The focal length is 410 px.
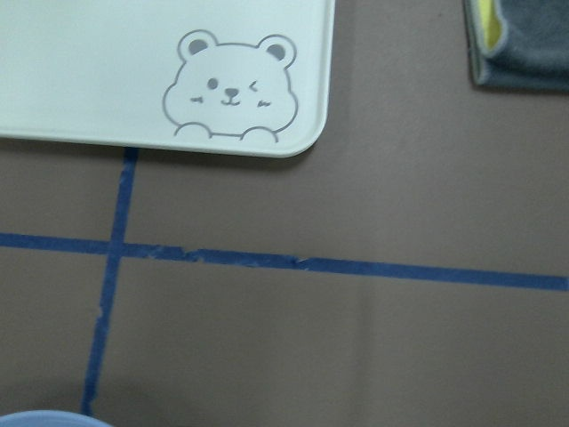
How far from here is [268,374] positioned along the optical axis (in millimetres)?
273

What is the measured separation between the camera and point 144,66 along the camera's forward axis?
314 millimetres

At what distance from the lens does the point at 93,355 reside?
277mm

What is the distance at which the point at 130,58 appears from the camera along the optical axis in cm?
31.6

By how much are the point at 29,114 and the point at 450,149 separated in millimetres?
315

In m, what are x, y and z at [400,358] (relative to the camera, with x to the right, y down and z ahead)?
(0.077, 0.098, 0.274)

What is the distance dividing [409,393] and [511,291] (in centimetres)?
9.9

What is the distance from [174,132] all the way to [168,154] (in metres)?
0.017

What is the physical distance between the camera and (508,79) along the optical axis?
30.8 centimetres

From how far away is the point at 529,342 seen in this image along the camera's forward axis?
0.900 feet

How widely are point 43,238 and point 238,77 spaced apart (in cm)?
18.4

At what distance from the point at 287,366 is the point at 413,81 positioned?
229 millimetres

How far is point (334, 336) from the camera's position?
0.278 m

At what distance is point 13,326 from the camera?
281 millimetres

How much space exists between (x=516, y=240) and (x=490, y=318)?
5.8cm

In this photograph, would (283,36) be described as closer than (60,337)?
No

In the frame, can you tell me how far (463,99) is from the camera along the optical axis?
31.2 cm

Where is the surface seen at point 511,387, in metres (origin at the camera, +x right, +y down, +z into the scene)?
(0.148, 0.115, 0.269)

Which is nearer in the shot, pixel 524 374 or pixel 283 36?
pixel 524 374

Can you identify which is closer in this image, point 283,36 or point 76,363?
point 76,363

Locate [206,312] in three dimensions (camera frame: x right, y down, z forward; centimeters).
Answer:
(-5.4, 6.9, 28.2)
